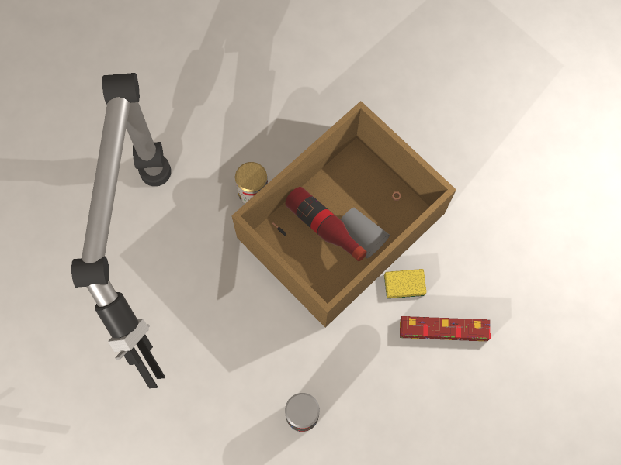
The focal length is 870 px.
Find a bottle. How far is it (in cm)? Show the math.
Position in the image: (323, 222)
Edges: (318, 235), (335, 215)
Span in the image = √((335 − 318)² + (235 − 215)²) = 26 px
True span ≈ 5.9 cm
Distance = focal length × true span / span in the image = 870 × 5.9 / 26 = 197.4 cm
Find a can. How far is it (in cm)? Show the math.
Position in the image: (250, 180)
Edges: (237, 189), (263, 166)
Span in the image = √((263 − 237)² + (189 − 166)²) = 35 px
True span ≈ 7.9 cm
Distance = focal length × true span / span in the image = 870 × 7.9 / 35 = 196.4 cm
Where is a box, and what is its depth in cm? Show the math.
Position in the image: (445, 328)
Edges: (399, 326), (490, 330)
Span in the image = √((490 − 399)² + (330 − 326)²) = 91 px
True span ≈ 20.6 cm
Distance = focal length × true span / span in the image = 870 × 20.6 / 91 = 196.9 cm
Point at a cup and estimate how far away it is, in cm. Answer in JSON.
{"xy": [364, 231], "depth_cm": 200.5}
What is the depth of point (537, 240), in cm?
208.1
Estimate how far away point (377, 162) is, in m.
2.13
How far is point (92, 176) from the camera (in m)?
2.12
